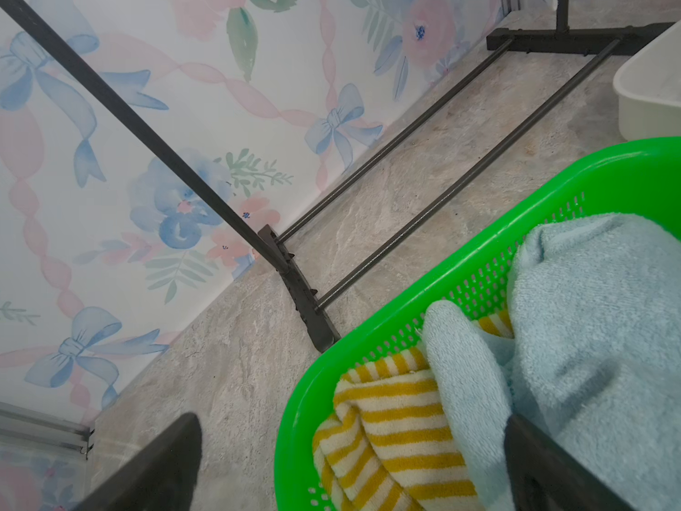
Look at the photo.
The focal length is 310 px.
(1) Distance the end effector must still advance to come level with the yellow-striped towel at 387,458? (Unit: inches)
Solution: Approx. 2.7 inches.
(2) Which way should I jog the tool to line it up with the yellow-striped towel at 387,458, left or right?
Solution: Right.
